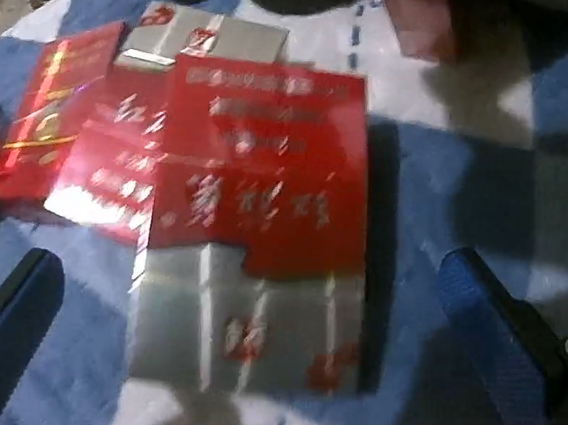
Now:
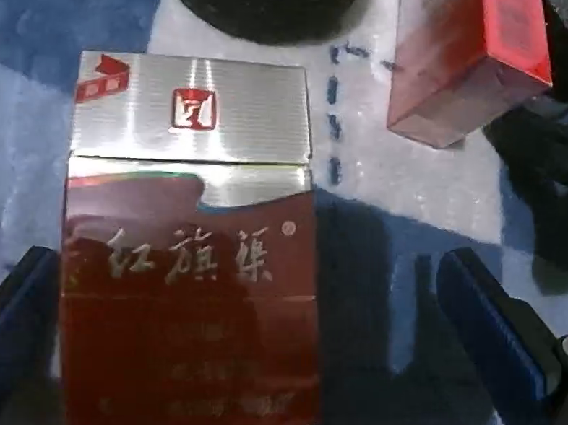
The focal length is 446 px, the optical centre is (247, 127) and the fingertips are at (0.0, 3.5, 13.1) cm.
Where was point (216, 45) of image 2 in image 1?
[268, 21]
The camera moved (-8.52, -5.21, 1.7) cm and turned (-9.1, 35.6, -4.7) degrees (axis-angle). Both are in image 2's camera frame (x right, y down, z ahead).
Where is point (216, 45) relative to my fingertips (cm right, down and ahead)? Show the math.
In image 1: (268, 21)
Lens distortion: small
Without the rotation = (268, 21) rotated by (9.1, -35.6, 4.7) degrees = (-35, -99)
Shift in x = -35 - 216 = -251 px
Pixels from centre = -35 - 247 = -282 px
Depth = (focal length · move right - pixels from centre · move ahead) / shift = (446 · (-8.52) - (-282) · 1.7) / (-251) = (-3799.92 - (-479.4)) / (-251) = -3320.52 / (-251) = 13.2 cm
Right of the camera = (x - centre x) · depth / focal length = (216 - 247) · 13.2 / 446 = -0.9 cm
Down from the camera = (y - centre y) · depth / focal length = (45 - 127) · 13.2 / 446 = -2.4 cm
Offset = (right, down, depth) - fingertips = (-0.9, -2.4, 13.2) - (0.0, 3.5, 13.1) = (-0.9, -5.9, 0.1) cm
Between the fingers? no
